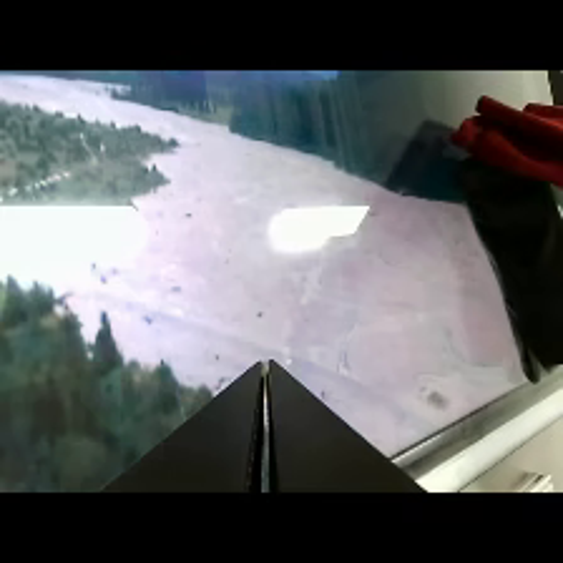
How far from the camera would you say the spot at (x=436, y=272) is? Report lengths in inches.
Roughly 30.4 in

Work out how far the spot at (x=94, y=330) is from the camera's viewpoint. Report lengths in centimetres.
Roughly 43.2 cm

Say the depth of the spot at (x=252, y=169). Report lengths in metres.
Roughly 0.565 m

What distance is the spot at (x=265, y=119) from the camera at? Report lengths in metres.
Roughly 0.586 m

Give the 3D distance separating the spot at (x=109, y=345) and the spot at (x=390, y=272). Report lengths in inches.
Roughly 14.6 in

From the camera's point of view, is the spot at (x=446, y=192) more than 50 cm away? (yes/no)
Yes

